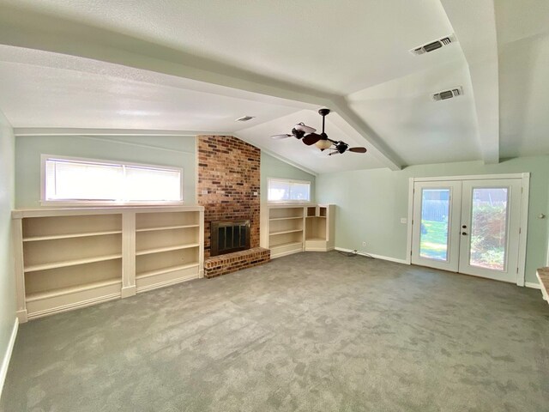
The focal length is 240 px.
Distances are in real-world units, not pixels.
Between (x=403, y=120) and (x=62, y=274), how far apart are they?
5.85 metres

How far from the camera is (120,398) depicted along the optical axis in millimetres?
1930

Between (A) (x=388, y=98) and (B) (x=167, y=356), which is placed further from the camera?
(A) (x=388, y=98)

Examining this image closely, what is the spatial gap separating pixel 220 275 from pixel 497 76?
199 inches

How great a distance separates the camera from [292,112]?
3930 mm

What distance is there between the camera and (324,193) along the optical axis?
25.5ft

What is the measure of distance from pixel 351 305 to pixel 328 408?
192 cm

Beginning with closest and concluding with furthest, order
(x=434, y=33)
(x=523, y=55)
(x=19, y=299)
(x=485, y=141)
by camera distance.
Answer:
(x=434, y=33) → (x=523, y=55) → (x=19, y=299) → (x=485, y=141)

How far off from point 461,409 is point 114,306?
4170mm

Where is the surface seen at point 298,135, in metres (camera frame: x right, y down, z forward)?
(0.35, -1.02, 3.46)

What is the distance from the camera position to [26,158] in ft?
10.9

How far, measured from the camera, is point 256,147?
6316 millimetres

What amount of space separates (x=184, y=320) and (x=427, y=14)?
3955 mm

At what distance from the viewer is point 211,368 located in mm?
2283

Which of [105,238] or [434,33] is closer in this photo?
[434,33]

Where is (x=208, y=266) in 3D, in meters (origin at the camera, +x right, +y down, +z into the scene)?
(-1.34, 1.22, 4.83)

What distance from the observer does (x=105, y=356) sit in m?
2.44

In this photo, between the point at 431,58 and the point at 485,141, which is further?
the point at 485,141

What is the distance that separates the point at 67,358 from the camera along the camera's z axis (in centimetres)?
241

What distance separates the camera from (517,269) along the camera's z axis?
4.65 metres

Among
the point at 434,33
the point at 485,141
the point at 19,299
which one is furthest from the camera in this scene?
the point at 485,141

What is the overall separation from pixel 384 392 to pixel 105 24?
3423 mm

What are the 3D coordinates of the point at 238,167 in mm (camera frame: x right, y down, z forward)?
(-883, -947, 5934)
